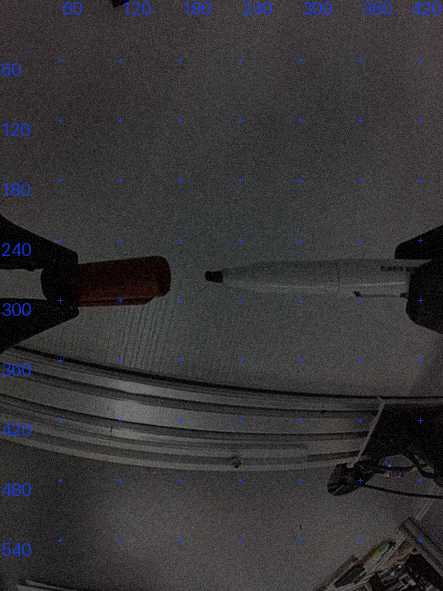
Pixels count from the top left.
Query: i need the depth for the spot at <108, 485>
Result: 0.249 meters
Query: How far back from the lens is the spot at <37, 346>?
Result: 0.220 meters
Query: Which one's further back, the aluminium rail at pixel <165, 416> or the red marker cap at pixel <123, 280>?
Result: The aluminium rail
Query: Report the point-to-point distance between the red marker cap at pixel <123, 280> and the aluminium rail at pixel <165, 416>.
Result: 0.207 meters
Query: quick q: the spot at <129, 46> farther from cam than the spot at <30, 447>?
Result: No
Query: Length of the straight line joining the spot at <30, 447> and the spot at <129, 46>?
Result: 0.351 meters
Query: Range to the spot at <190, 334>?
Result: 0.253 meters
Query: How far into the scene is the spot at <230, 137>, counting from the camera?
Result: 0.229 meters
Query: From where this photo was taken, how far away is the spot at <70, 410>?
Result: 0.227 meters
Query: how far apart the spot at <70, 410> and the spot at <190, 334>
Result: 0.122 meters
